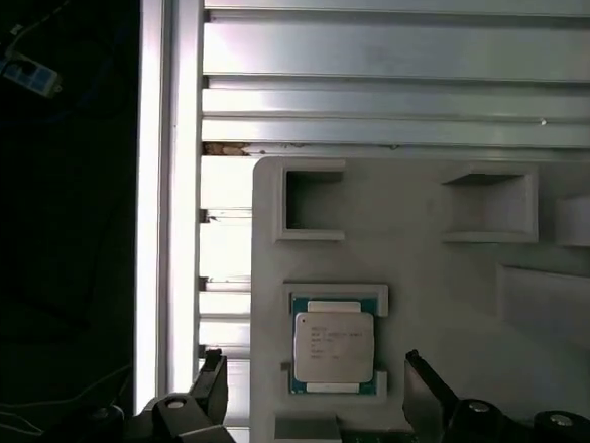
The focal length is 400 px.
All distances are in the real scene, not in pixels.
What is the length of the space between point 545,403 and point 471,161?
14.6 centimetres

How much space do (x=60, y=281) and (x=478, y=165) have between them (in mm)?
1111

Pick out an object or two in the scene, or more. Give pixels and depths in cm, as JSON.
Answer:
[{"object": "grey fixture tray", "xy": [413, 252], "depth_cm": 22.9}, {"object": "cpu", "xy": [334, 347], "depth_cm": 21.2}]

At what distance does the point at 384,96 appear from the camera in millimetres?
240

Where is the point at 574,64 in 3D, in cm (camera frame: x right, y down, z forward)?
(16.7, -9.4, 24.1)

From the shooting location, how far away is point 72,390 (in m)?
1.033

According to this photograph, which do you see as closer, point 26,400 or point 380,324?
point 380,324

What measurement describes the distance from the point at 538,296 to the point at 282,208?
5.22 inches

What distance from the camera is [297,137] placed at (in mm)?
238

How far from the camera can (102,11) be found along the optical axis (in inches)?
41.40

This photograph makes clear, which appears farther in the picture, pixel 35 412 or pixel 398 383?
pixel 35 412

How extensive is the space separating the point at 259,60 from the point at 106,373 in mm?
1053

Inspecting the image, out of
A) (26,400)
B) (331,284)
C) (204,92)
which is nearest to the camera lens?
(331,284)

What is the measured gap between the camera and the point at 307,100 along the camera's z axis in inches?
9.40

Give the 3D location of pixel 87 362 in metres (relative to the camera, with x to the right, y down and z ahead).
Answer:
(-0.550, 0.373, 1.034)

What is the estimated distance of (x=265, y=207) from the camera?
0.229 metres

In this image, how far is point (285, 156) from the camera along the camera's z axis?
23.1cm

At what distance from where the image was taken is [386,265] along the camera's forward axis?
9.00 inches
